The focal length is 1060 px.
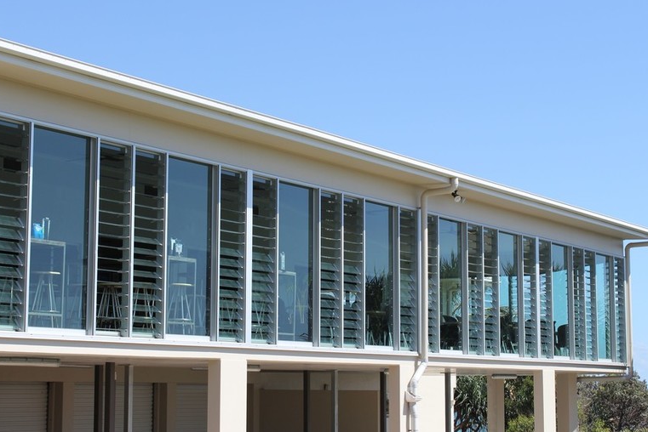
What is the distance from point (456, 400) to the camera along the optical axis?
37023 millimetres

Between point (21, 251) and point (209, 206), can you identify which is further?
point (209, 206)

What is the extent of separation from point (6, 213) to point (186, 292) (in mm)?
2903

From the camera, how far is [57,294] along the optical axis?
487 inches

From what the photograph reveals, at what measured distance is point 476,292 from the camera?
780 inches

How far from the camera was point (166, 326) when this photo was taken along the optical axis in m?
13.6

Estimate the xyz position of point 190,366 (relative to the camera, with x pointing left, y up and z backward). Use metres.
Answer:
(2.42, -2.73, -19.11)

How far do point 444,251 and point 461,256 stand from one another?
55 centimetres

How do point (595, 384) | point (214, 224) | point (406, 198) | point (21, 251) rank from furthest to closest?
point (595, 384) → point (406, 198) → point (214, 224) → point (21, 251)

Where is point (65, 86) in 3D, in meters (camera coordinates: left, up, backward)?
(3.03, 1.52, -12.32)

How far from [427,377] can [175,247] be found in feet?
44.3

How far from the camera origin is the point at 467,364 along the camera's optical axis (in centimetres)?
1943

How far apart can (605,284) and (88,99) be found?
1488 centimetres

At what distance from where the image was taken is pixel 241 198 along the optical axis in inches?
584

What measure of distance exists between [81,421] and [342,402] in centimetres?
644

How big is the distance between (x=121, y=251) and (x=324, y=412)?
11.8m

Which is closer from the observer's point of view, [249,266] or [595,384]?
[249,266]

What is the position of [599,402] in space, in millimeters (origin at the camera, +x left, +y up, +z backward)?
(-9979, -6780, -38600)

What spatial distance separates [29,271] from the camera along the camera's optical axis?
12008 mm

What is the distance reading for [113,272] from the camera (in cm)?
1296

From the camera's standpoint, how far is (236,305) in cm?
1462

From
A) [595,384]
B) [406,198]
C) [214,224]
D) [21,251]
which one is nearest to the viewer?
[21,251]
